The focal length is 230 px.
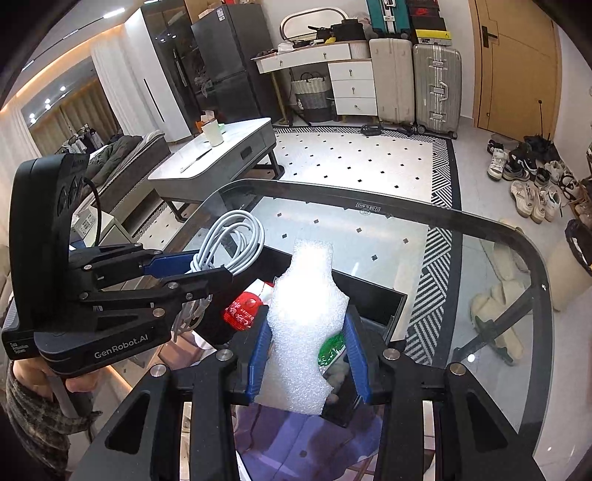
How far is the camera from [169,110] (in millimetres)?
2174

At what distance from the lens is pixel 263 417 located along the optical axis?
0.192 m

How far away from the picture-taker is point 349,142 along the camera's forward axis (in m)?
1.424

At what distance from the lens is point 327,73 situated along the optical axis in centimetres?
145.9

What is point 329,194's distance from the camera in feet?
1.337

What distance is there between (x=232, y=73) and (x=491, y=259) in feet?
7.815

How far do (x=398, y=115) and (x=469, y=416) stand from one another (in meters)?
1.867

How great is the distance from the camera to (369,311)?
0.736ft

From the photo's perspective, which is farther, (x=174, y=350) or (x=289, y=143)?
(x=289, y=143)

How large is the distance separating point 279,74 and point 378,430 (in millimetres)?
2489

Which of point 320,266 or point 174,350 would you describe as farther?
point 174,350

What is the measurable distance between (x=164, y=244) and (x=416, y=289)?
130.6 cm

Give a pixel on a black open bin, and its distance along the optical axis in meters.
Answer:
(373, 296), 0.200 meters

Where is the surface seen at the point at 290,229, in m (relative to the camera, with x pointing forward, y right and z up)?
(0.986, -0.072, 0.116)

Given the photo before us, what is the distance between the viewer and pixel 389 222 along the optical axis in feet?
2.965

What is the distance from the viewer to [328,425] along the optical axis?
17.8 centimetres

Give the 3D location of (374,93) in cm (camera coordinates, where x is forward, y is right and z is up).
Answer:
(132.6, 50.9, 122.2)

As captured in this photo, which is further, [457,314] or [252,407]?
[457,314]
